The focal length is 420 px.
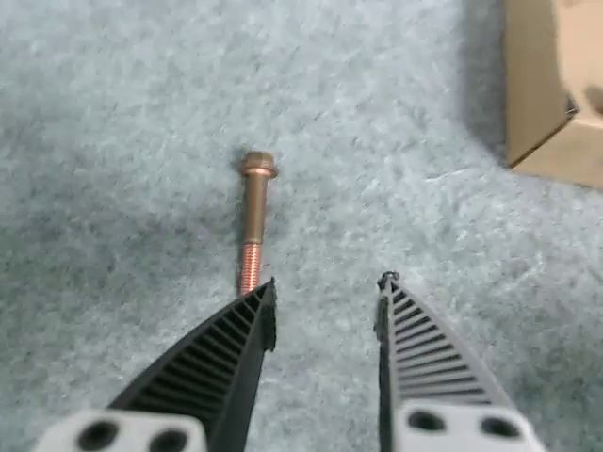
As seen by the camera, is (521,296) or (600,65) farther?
(600,65)

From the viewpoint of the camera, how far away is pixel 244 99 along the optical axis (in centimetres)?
23.9

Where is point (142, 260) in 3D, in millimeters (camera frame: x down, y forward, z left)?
(17, 203, 76)

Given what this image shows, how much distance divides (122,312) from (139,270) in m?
0.020

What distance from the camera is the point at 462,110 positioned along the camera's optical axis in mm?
249

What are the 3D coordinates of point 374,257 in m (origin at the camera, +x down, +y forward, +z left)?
(0.017, 0.214, -0.037)

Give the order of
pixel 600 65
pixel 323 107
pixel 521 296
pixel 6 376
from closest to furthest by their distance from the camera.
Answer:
1. pixel 6 376
2. pixel 521 296
3. pixel 323 107
4. pixel 600 65

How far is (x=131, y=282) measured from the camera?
0.655 ft

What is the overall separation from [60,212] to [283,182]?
0.110m

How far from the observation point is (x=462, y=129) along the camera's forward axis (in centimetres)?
24.5

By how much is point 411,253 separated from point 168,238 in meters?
0.122

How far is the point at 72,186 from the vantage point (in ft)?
0.701

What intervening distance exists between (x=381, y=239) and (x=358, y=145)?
5.5 centimetres

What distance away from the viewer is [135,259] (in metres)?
0.203

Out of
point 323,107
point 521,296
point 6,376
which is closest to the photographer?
point 6,376

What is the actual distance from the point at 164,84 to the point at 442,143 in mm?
159

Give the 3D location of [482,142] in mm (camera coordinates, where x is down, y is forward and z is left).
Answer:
(-47, 243, -103)

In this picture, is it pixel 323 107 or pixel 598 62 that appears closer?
pixel 323 107

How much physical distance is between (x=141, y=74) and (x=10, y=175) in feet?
0.281

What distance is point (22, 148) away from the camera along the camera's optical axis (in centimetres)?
21.9

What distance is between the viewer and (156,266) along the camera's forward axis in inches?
7.99

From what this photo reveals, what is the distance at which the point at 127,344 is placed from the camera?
0.192 meters

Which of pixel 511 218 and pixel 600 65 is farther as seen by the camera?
pixel 600 65
